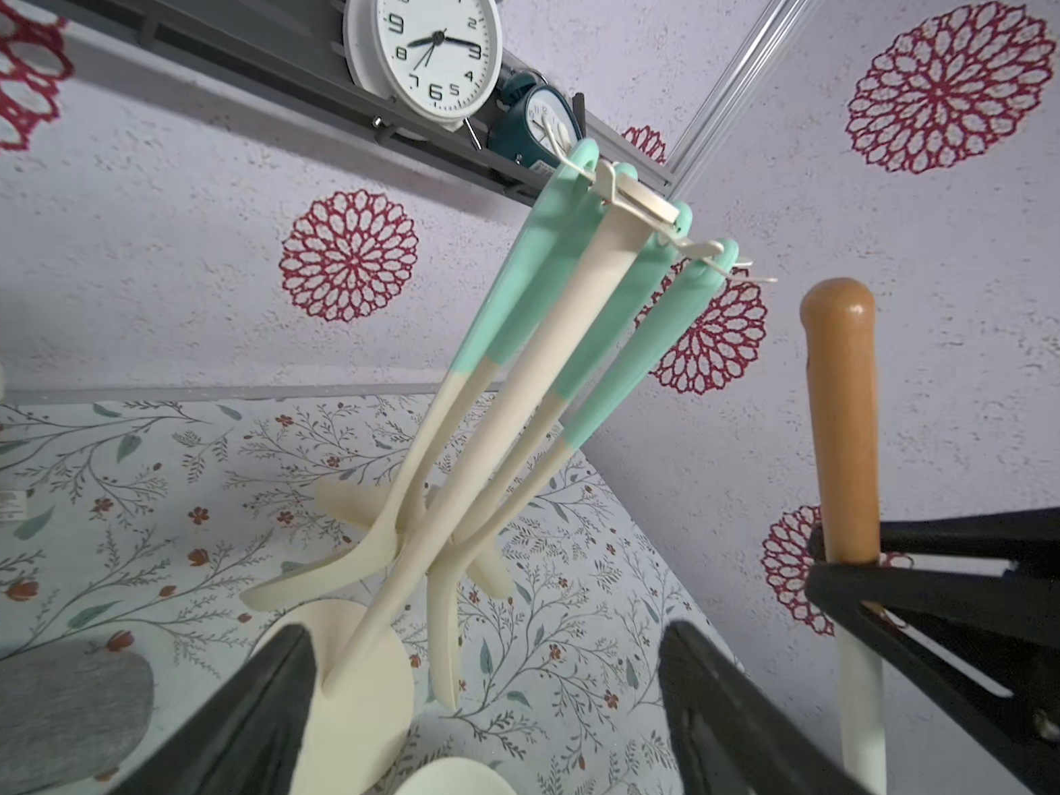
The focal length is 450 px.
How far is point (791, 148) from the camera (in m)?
0.622
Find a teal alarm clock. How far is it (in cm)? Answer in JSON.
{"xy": [541, 108], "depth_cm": 43.9}
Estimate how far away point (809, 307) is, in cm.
13.9
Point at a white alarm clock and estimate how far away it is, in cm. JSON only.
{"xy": [424, 38], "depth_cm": 31.5}
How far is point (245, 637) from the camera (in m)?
0.358
